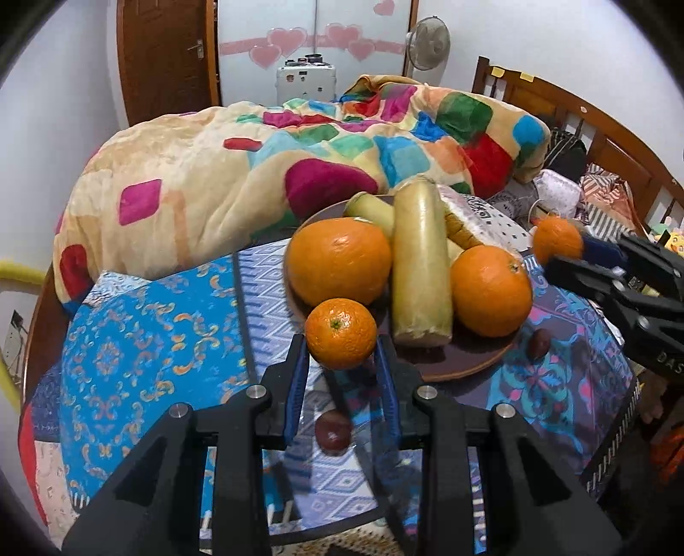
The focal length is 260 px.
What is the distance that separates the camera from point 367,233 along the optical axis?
0.151 meters

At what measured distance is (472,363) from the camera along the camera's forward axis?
137mm

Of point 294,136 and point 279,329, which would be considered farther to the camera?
point 294,136

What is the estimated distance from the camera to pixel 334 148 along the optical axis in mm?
470

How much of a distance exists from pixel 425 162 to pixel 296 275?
449mm

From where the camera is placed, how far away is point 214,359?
6.12 inches

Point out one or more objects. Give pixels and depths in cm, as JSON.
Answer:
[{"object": "pale green stalk", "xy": [421, 274], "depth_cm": 14.2}, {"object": "brown round plate", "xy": [466, 364], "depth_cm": 13.7}, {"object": "small round orange mandarin", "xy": [341, 332], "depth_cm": 10.7}]

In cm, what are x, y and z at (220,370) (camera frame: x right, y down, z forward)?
(-8.0, 6.2, 15.0)

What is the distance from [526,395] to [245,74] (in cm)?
204.9

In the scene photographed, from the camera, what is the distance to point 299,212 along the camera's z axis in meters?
0.378

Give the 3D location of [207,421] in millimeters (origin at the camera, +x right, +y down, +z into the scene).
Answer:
(-41, 44, 62)

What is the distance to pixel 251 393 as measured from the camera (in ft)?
0.248

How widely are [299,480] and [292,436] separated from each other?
0.233 feet

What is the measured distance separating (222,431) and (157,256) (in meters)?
0.375

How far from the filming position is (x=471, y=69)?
1.140 meters

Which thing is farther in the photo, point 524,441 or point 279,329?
point 279,329

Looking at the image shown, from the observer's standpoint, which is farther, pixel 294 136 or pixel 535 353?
pixel 294 136

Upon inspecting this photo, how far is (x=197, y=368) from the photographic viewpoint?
148 millimetres
